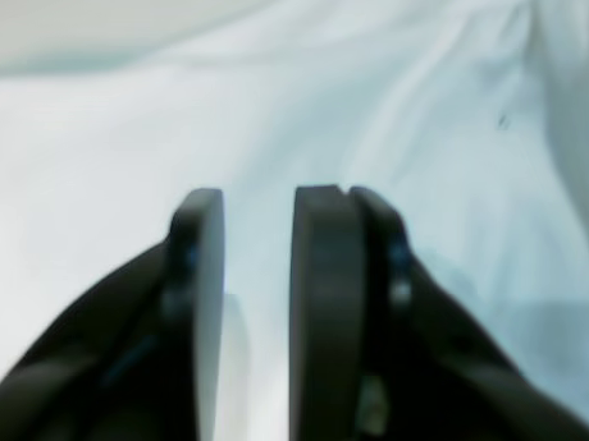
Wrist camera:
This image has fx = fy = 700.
Quick one: depth of pixel (428,318)? [cm] Reply in plain English.
I'd say 8.9 centimeters.
How far does the camera sit from the t-shirt at (479,122)? [cm] Reply in plain English.
It's 22.9 centimeters away.
Depth of pixel (462,247) from the viewer? [cm] Reply in plain English.
It's about 22.0 centimeters away.
Next, the distance between the t-shirt at (479,122) and pixel (351,315). [cm] Reply in plain English.
Straight line: 15.3 centimeters.
Please tell me the depth of pixel (133,191) as seen from the camera. [cm] Reply in plain English.
It's 21.4 centimeters away.
I wonder if pixel (351,315) is further away from the camera than pixel (557,164).
nope
